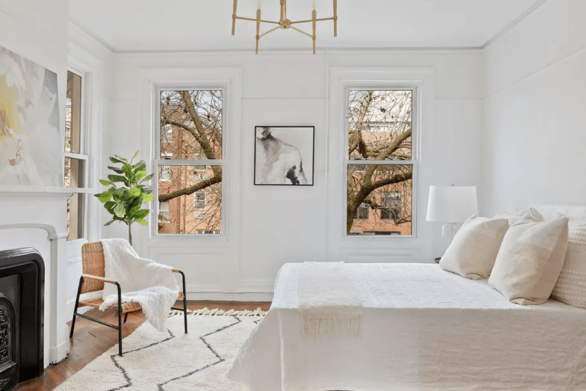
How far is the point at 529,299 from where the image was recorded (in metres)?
2.56

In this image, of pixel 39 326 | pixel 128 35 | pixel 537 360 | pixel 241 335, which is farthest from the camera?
pixel 128 35

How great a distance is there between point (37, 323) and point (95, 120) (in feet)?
8.37

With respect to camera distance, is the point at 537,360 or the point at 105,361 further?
the point at 105,361

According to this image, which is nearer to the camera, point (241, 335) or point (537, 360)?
point (537, 360)

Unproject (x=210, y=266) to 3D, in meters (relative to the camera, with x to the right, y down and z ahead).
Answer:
(-0.89, 0.77, 5.15)

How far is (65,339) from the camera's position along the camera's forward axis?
3.34 meters

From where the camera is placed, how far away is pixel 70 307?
4.43 meters

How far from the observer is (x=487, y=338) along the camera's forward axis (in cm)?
241

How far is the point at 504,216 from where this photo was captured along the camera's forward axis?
136 inches

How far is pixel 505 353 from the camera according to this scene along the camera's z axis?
241 centimetres

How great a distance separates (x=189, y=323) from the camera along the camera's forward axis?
13.3ft

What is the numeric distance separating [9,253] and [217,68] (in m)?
3.10

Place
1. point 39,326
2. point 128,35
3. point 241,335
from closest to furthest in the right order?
point 39,326, point 241,335, point 128,35

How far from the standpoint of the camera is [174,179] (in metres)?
5.30

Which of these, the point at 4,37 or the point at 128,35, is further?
the point at 128,35

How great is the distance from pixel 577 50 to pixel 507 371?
7.38 ft

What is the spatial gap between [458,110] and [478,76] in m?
0.41

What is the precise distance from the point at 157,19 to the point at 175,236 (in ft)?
7.21

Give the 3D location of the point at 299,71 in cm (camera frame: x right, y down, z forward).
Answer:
(7, -132, 511)

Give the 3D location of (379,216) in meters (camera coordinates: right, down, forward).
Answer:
(0.94, 0.23, 5.17)

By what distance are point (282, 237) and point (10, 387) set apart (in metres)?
2.87

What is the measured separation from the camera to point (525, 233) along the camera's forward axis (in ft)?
9.01
